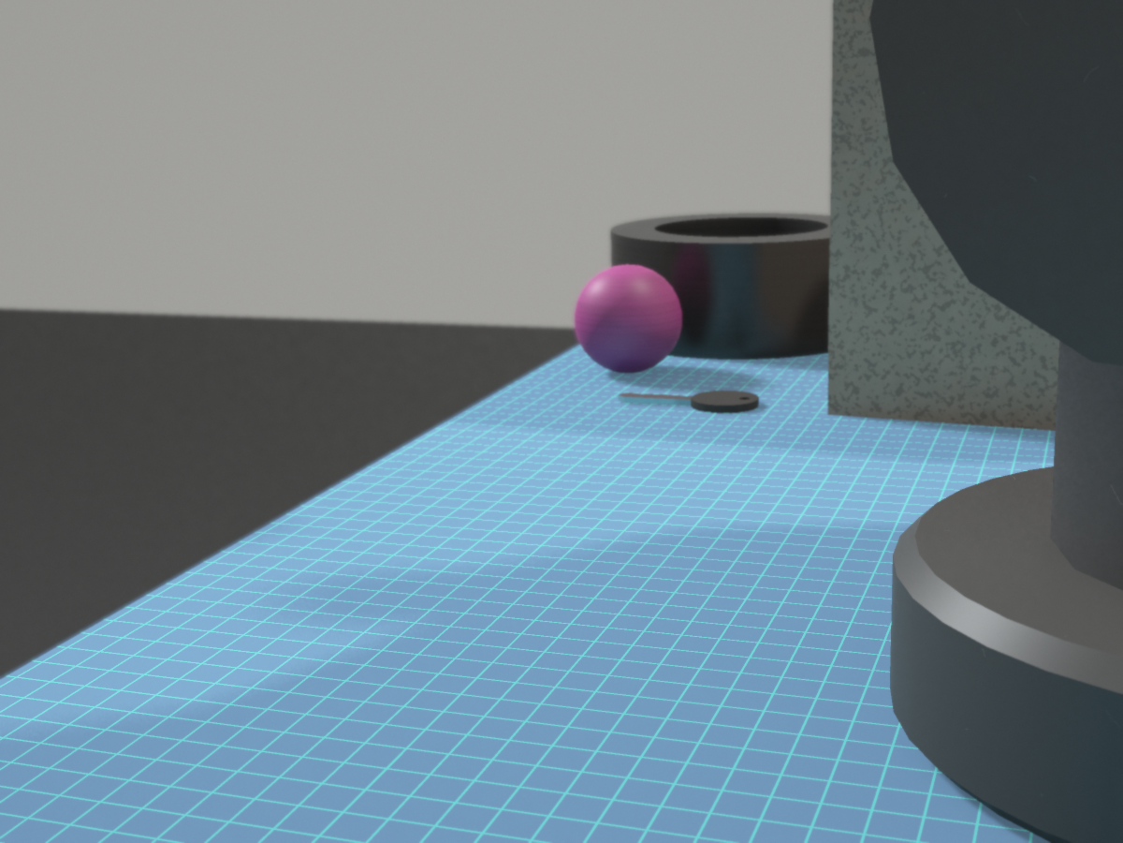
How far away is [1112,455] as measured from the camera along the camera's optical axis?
262 millimetres

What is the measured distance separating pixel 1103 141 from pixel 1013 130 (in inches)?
0.58

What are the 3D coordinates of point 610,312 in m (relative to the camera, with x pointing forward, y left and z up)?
(0.596, -0.019, 0.042)

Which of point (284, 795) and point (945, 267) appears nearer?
point (284, 795)

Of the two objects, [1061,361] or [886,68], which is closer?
[886,68]

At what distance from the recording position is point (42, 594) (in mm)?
2927

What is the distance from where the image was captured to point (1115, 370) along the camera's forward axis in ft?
0.851

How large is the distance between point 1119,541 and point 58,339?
567.1cm

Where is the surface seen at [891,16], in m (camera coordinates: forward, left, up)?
(0.251, -0.053, 0.065)

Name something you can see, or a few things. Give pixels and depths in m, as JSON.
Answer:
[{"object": "ball", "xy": [628, 318], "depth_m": 0.595}]

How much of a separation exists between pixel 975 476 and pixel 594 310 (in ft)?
0.612

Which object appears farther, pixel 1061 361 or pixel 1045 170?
pixel 1061 361

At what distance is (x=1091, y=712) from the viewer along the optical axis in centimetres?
23.7

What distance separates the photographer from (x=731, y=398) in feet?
1.828

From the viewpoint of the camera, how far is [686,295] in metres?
0.640

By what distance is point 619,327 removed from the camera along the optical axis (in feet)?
1.955

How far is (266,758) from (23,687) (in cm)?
6.9

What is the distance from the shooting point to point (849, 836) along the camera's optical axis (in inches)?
10.05
